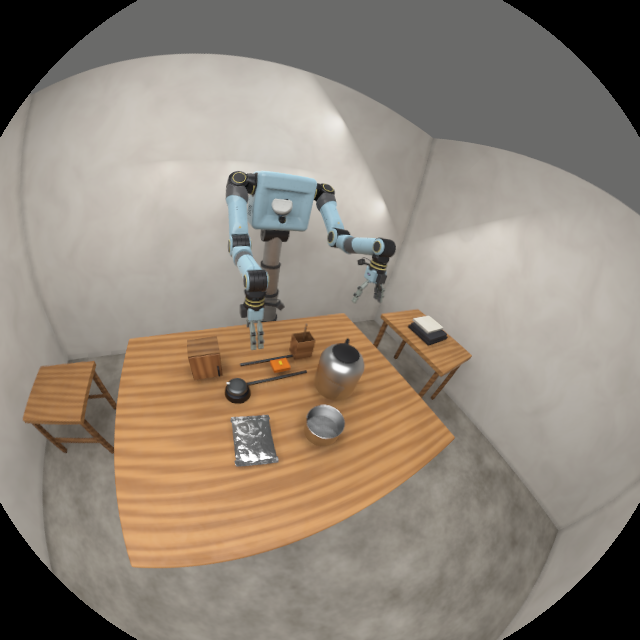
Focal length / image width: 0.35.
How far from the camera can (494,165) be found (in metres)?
1.143

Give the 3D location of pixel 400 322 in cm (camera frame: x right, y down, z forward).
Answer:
(64.3, 2.0, 169.5)

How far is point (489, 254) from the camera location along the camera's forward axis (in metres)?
1.431

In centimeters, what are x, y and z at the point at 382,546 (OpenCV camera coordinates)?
(36.3, 131.7, 76.8)

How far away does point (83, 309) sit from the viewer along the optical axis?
1052 mm

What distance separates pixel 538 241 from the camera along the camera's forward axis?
101.7 centimetres

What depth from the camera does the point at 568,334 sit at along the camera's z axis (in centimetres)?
87.8

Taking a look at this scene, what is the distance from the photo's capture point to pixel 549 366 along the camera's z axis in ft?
3.357

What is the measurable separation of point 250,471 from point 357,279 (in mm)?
2055

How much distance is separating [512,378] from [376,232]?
185.8 cm

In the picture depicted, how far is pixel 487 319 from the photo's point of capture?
1531 millimetres

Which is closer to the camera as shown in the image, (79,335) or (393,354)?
(79,335)

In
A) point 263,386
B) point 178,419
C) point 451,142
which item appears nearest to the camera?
point 178,419

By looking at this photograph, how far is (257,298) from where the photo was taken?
732mm

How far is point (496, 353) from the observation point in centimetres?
146.7

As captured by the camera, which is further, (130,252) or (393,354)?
(393,354)

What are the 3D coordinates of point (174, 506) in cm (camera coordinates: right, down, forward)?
(-39.9, 51.2, 35.9)

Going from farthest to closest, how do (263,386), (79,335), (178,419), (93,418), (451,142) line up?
(451,142), (79,335), (93,418), (263,386), (178,419)

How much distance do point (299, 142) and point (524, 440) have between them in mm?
3021

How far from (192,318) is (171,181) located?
3.618 ft

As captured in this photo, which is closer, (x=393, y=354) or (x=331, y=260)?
(x=331, y=260)

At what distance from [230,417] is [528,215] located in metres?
2.264

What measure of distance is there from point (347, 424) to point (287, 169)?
1.602 meters
